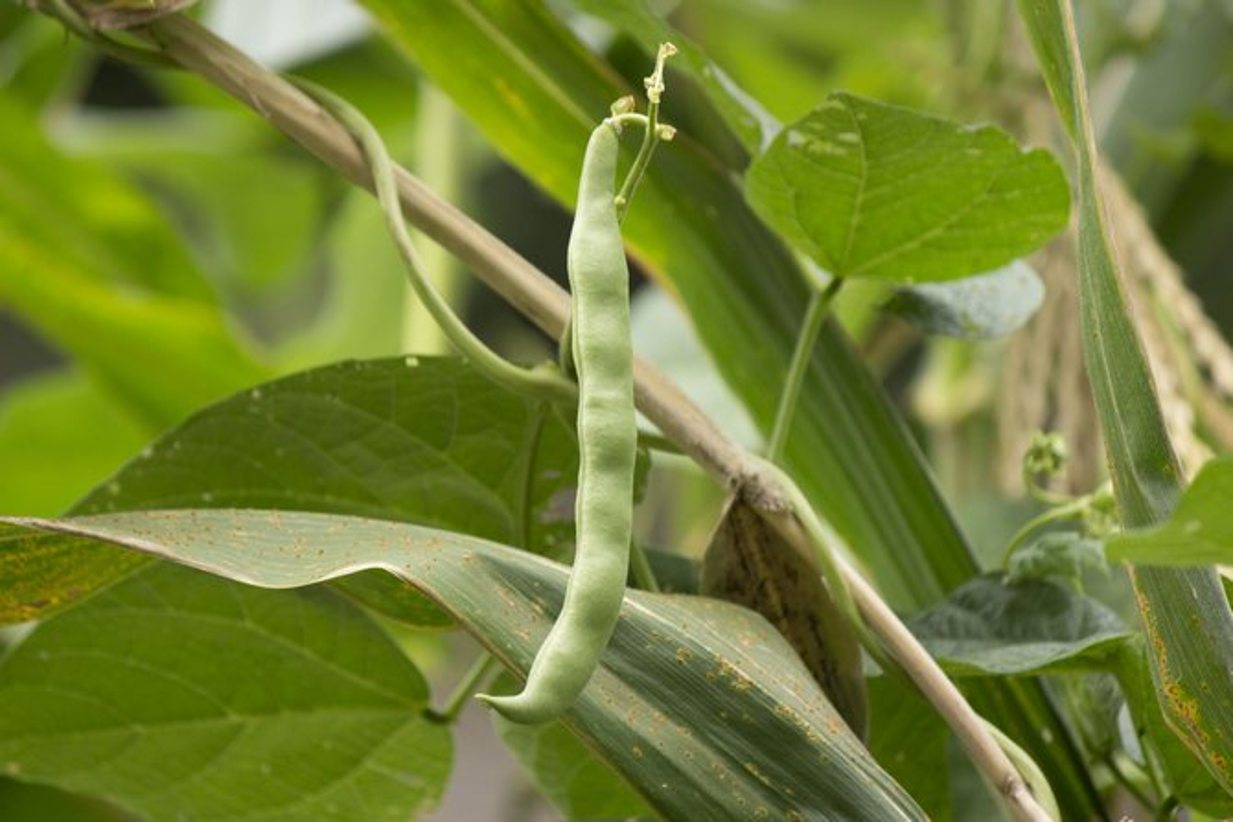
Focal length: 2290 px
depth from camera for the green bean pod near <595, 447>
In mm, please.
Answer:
437
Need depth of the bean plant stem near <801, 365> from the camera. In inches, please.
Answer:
22.7
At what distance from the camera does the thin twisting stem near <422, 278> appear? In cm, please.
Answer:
51.3
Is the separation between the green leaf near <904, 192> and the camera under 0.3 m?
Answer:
nope
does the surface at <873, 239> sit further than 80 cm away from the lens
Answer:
nope
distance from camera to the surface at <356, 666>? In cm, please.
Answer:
59.4
